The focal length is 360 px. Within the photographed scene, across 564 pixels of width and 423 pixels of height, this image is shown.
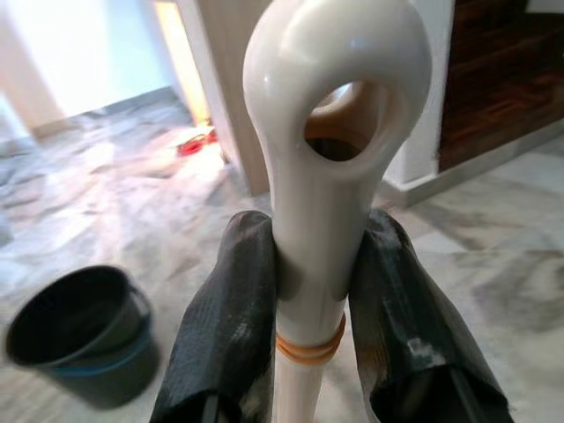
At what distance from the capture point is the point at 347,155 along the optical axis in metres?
0.073

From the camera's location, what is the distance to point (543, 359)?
2.703 ft

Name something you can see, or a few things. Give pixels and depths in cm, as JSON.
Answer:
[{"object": "broom handle", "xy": [330, 195], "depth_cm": 6.6}]

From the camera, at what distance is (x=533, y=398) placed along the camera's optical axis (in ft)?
2.576

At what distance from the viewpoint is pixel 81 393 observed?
82.7 cm

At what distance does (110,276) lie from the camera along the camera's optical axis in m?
0.923

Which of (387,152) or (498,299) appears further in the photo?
(498,299)

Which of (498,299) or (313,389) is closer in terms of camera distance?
(313,389)

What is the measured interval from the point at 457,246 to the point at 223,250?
115.1 centimetres

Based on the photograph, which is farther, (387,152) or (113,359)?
(113,359)

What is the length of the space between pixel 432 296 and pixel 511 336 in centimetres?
99.0

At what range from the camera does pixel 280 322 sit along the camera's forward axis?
4.02 inches

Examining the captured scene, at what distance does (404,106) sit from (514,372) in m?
0.980

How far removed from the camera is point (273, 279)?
0.073m

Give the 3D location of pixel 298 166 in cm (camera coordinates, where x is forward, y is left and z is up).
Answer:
(6.4, -0.2, 0.8)

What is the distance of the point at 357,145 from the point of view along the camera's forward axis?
0.234ft

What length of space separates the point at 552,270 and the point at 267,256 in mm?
1157

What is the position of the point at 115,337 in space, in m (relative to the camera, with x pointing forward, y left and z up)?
(0.796, 0.380, -0.286)
